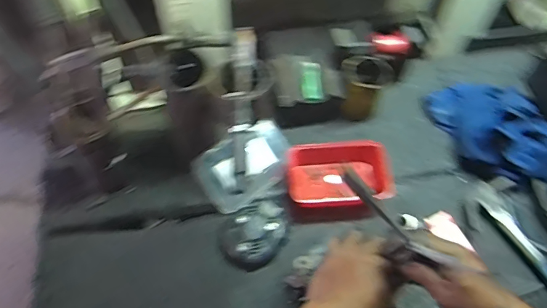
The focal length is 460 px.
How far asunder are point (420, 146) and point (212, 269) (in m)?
0.474

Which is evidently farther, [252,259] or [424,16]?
[424,16]

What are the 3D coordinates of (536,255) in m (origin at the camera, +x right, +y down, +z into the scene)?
(0.440, 0.170, 0.768)

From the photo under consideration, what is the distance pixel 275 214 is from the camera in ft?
2.670

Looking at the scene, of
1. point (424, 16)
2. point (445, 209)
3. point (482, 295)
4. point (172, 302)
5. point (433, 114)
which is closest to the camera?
point (482, 295)

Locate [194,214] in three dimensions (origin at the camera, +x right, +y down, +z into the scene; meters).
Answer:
(-0.148, 0.112, 0.844)

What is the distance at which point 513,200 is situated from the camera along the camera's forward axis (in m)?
0.847

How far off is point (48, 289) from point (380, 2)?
126.8 cm

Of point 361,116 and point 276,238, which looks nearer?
point 276,238

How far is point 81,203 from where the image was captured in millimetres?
819

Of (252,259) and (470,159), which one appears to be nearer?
(252,259)

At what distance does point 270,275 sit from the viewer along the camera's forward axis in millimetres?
786

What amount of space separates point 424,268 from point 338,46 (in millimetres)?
482

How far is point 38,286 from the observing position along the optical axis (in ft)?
2.448

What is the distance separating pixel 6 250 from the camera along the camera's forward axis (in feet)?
6.109

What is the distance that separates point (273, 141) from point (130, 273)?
0.356m

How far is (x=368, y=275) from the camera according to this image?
586mm

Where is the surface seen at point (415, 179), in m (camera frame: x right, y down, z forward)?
(0.277, 0.050, 0.893)

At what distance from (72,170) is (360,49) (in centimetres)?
58.0

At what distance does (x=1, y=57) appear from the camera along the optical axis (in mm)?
1978

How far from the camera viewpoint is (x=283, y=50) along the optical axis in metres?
1.260

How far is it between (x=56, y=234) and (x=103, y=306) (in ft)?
0.498

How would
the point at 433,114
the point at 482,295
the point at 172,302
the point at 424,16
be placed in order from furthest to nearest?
1. the point at 424,16
2. the point at 433,114
3. the point at 172,302
4. the point at 482,295
